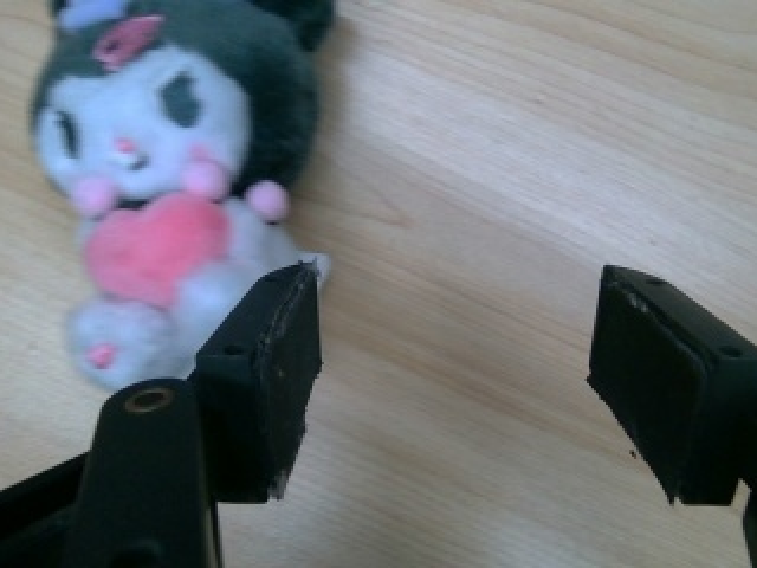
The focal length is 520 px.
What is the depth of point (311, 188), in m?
0.164
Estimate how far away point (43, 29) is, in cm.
16.6
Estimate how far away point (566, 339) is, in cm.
16.2
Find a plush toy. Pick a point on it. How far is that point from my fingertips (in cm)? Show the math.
Where the fingertips would meet: at (456, 313), depth ≈ 11.2 cm
Plush toy: at (180, 254), depth ≈ 10.9 cm
Forward = object depth − fingertip depth = 10.9 − 11.2 = -0.3 cm
Right of the fingertips ≈ -5.9 cm
Down from the fingertips ≈ -1.3 cm
Straight-line distance = √(forward² + right² + down²) = √((-0.3)² + (-5.9)² + (-1.3)²) = 6.0 cm
